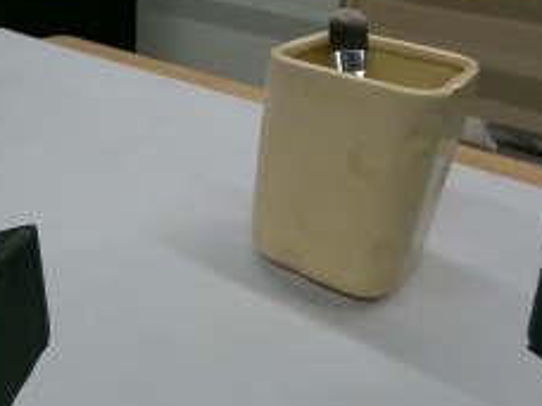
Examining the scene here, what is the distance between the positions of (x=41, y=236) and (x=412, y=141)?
0.644ft

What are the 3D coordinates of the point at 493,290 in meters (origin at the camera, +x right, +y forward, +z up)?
(0.114, 0.272, -0.046)

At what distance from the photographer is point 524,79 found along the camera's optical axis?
1.304 metres

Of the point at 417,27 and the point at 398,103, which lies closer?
the point at 398,103

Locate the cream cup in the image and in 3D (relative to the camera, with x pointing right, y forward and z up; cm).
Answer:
(357, 165), at (3.6, 21.7, 1.6)

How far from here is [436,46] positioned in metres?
1.382

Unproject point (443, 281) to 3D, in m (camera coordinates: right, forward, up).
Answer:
(0.090, 0.274, -0.041)

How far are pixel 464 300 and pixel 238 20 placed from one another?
5.031ft

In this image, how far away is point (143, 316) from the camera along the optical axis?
228 millimetres

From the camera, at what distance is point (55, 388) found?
0.621 ft

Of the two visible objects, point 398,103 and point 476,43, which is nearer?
point 398,103

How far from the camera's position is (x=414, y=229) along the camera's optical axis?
0.781ft

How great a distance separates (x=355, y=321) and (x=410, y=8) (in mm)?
1307

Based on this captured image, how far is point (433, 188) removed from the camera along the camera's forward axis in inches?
9.59

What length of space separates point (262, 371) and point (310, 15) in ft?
4.749

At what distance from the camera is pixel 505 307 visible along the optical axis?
0.261 m

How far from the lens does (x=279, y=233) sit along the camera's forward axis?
10.10 inches

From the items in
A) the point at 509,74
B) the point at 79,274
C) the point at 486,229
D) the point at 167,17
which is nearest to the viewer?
the point at 79,274
